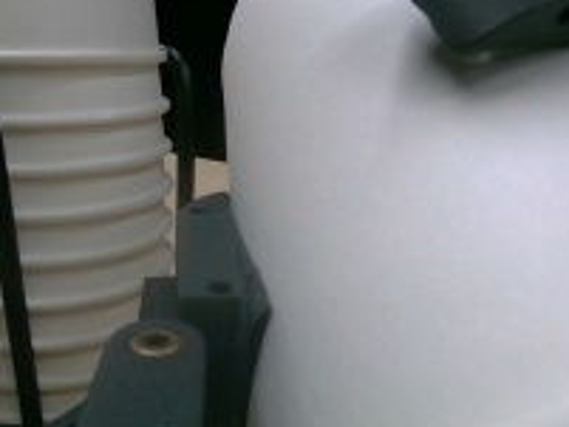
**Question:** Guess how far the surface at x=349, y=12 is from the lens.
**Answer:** 9.9cm

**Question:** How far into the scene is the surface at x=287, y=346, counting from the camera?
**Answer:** 7.9cm

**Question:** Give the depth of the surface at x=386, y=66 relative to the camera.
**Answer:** 8.7cm

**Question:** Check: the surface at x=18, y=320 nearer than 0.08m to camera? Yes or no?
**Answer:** No

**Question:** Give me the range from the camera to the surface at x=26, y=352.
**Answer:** 17.2cm

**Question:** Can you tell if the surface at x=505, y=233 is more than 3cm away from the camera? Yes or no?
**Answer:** Yes

